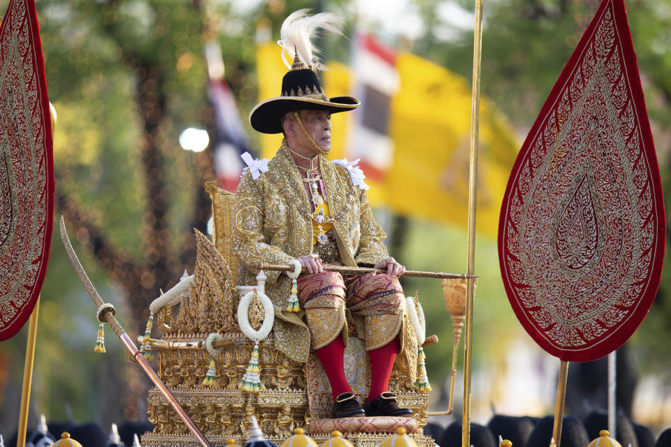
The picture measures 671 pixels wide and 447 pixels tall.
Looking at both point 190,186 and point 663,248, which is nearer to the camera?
point 663,248

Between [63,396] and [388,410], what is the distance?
47591 mm

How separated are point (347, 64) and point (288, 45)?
30670 millimetres

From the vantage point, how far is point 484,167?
121ft

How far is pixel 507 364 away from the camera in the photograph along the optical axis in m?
77.4

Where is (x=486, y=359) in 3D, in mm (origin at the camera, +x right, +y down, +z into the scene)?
(5505, 4946, 72625)

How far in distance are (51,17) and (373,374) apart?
25.3 metres

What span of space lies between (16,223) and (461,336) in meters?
40.4

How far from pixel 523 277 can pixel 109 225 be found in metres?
27.8

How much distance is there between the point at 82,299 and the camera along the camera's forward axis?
56500 mm

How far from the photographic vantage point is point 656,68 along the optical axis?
32.7 metres

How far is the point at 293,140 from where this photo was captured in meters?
14.7

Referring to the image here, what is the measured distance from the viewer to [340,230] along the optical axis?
47.4 ft

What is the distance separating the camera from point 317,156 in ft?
48.8

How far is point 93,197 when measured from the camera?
42.9 meters

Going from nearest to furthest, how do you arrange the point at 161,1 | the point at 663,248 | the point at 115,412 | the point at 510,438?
1. the point at 663,248
2. the point at 510,438
3. the point at 161,1
4. the point at 115,412

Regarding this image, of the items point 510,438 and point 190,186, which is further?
point 190,186

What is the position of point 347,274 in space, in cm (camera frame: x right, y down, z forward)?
(8, 36, 1423)

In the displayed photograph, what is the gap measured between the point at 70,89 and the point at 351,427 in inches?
1060

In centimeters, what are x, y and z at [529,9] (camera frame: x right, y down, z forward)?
(361, -398, 3712)

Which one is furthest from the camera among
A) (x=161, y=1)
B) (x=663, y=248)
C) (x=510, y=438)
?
(x=161, y=1)

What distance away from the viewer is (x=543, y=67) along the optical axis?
34.0m
